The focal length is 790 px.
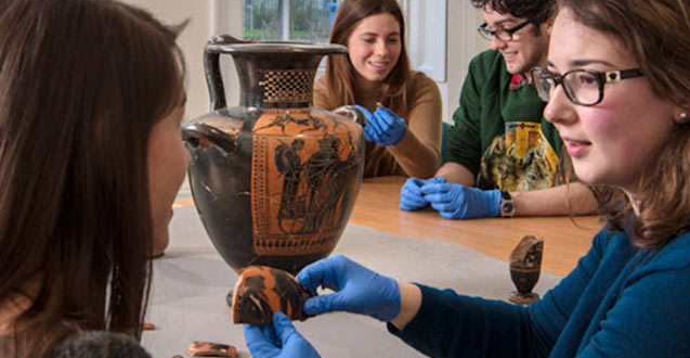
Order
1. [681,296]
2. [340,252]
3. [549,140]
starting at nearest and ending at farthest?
[681,296] < [340,252] < [549,140]

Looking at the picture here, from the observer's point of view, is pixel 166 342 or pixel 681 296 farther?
pixel 166 342

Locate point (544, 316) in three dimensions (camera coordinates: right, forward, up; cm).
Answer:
(31, 123, -21)

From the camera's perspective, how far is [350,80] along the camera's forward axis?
9.17 feet

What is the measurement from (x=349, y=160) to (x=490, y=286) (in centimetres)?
38

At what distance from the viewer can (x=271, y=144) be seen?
53.0 inches

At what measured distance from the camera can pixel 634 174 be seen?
99 cm

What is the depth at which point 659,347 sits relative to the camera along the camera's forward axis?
33.3 inches

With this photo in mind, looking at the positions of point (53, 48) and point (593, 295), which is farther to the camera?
point (593, 295)

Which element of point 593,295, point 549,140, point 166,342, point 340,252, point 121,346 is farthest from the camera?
point 549,140

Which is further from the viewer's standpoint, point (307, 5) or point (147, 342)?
point (307, 5)

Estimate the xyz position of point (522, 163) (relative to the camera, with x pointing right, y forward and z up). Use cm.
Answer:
(54, 241, 5)

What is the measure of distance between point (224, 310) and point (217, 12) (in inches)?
95.7

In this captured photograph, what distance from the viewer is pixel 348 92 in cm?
275

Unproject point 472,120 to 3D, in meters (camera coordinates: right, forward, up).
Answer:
(0.44, 2.70, 0.20)

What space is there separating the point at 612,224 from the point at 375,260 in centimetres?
64

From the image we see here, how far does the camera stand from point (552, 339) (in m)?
1.21

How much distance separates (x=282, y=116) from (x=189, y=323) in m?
0.39

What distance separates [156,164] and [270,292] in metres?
0.32

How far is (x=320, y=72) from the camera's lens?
14.6ft

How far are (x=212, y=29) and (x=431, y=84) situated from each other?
4.00 feet

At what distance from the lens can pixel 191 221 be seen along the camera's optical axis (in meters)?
2.04

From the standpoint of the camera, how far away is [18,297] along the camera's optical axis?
75 centimetres
